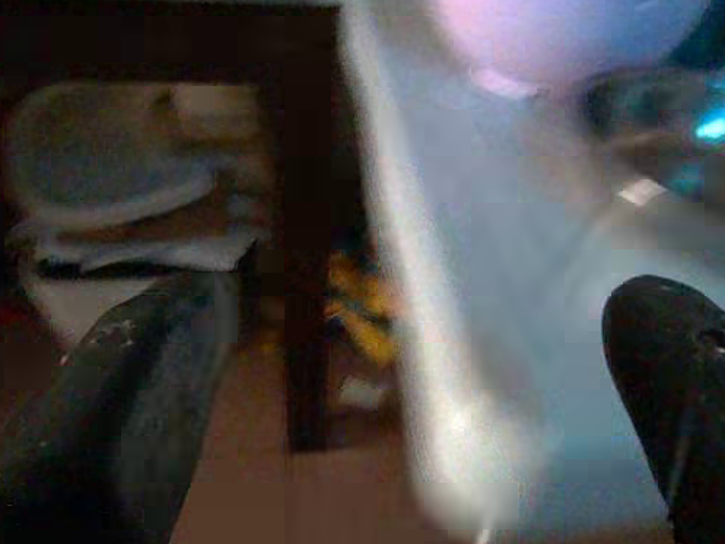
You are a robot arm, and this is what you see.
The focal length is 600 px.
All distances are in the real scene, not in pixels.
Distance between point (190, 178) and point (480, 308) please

805 mm

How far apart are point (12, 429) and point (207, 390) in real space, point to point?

32 mm

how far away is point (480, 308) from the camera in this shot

177 mm

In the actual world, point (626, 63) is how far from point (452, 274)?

147 mm

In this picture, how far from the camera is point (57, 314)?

899 mm

